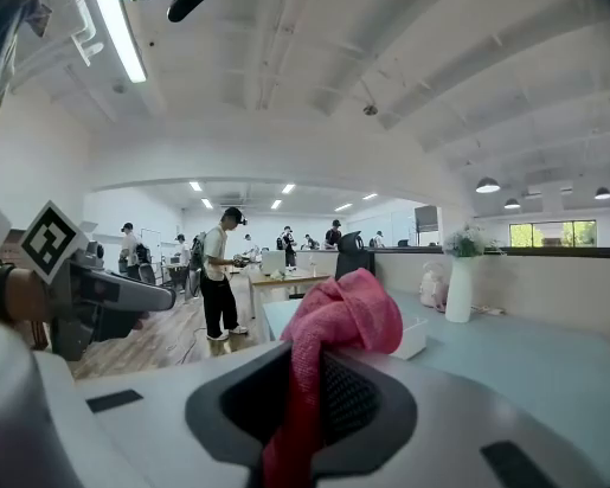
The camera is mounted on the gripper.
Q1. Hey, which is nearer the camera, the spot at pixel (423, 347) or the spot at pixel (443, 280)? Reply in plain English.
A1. In the comparison between the spot at pixel (423, 347) and the spot at pixel (443, 280), the closer to the camera is the spot at pixel (423, 347).

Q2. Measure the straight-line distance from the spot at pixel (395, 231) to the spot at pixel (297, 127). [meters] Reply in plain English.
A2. The distance separating the spot at pixel (395, 231) and the spot at pixel (297, 127) is roughly 4.06 m.

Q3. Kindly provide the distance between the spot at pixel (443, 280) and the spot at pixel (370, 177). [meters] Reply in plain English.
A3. The real-world distance between the spot at pixel (443, 280) and the spot at pixel (370, 177) is approximately 3.21 m.

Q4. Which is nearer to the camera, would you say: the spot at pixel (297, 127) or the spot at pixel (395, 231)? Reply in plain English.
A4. Of the spot at pixel (297, 127) and the spot at pixel (395, 231), the lower depth value goes to the spot at pixel (297, 127).

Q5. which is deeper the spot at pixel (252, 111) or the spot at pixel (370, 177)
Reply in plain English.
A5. Measured from the camera, the farther of the spot at pixel (252, 111) and the spot at pixel (370, 177) is the spot at pixel (370, 177).

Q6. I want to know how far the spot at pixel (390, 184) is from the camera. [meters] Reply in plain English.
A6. Relative to the camera, the spot at pixel (390, 184) sits at a depth of 3.57 m.

